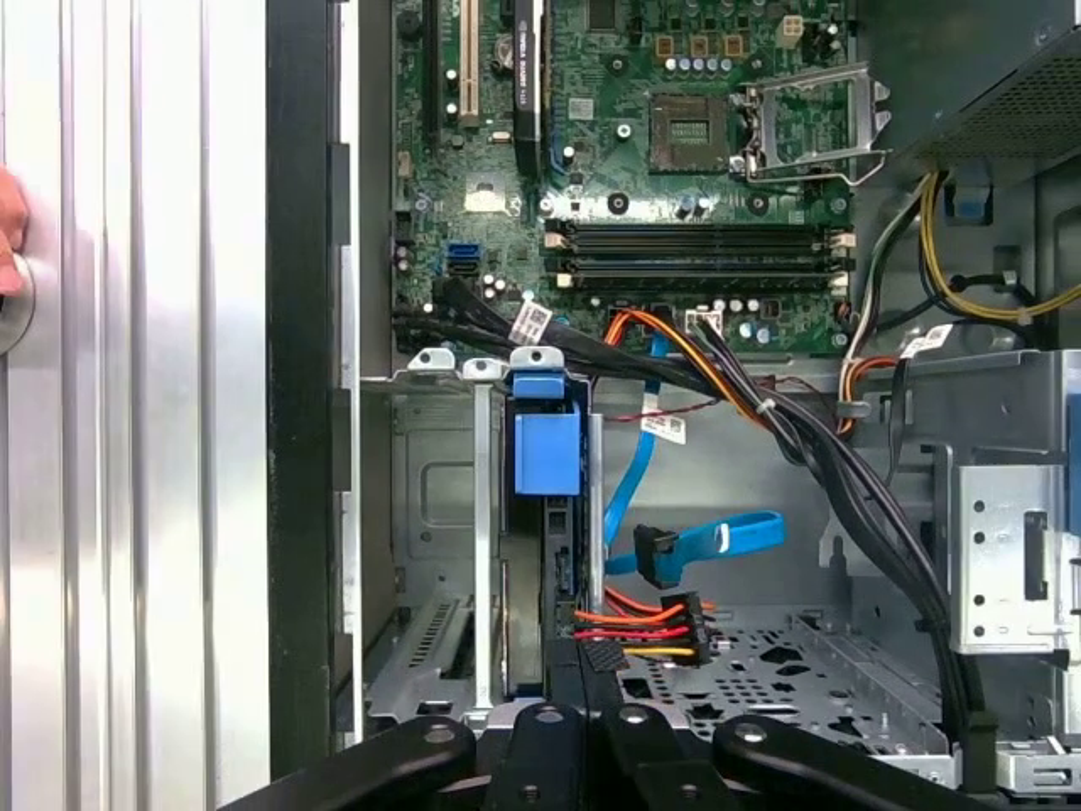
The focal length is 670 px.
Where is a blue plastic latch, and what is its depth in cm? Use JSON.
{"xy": [546, 438], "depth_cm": 21.7}
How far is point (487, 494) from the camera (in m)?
0.221
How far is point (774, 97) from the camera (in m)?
0.355
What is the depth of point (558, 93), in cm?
35.9
